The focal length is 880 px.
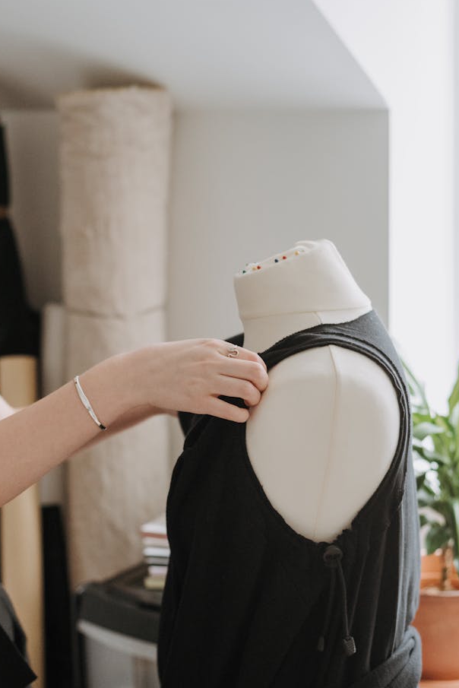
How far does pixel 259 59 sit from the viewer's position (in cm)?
185

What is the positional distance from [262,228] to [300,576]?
124cm

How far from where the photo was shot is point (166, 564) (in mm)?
1921

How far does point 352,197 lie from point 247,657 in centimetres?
115

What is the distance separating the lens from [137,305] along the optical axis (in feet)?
7.11

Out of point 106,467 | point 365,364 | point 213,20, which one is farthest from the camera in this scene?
point 106,467

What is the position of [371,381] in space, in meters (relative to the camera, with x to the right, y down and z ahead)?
(0.16, 0.04, 1.00)

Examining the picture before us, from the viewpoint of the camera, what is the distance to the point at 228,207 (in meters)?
2.19

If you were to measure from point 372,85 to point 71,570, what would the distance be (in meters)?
1.37

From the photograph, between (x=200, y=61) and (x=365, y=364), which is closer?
(x=365, y=364)

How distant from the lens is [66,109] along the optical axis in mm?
2133

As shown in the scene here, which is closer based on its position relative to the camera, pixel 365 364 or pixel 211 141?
pixel 365 364

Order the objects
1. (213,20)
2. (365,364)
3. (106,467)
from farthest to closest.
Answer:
(106,467), (213,20), (365,364)

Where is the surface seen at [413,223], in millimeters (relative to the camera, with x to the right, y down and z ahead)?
(416, -271, 2009)

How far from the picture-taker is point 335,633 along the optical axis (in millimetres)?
1027

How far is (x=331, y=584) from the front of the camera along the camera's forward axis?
1.01 m

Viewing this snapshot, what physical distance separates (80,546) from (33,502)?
170mm

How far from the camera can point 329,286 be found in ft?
3.55

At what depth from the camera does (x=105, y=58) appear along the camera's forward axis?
208 centimetres

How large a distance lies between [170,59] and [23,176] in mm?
741

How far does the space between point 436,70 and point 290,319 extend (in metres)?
1.23

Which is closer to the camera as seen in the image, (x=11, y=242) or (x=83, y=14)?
(x=83, y=14)

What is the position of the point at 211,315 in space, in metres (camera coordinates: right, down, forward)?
(-0.05, -0.07, 2.25)
